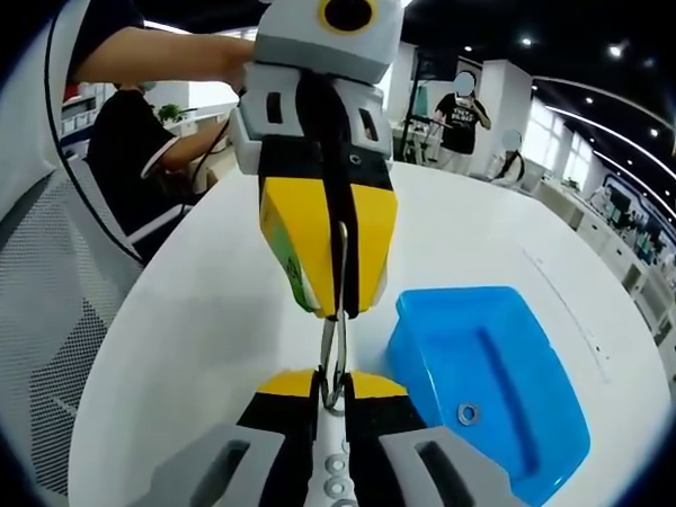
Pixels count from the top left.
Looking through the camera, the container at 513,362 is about 14.7 centimetres away.
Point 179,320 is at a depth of 16.5 centimetres.
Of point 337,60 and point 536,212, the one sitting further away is point 536,212.
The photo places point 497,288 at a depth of 16.4 centimetres.
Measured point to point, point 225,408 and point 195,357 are 4.7 centimetres apart.
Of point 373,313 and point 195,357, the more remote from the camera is point 373,313.
